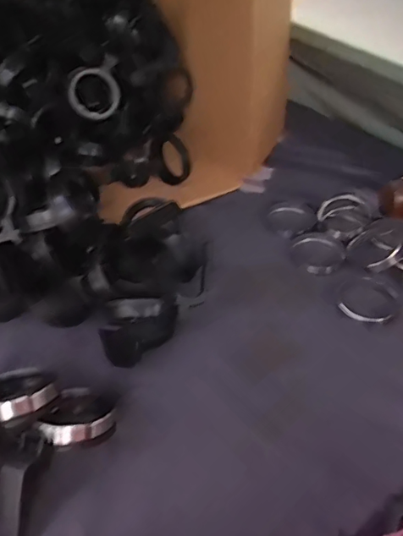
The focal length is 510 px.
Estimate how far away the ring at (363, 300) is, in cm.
58.4
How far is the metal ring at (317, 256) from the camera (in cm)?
65.4
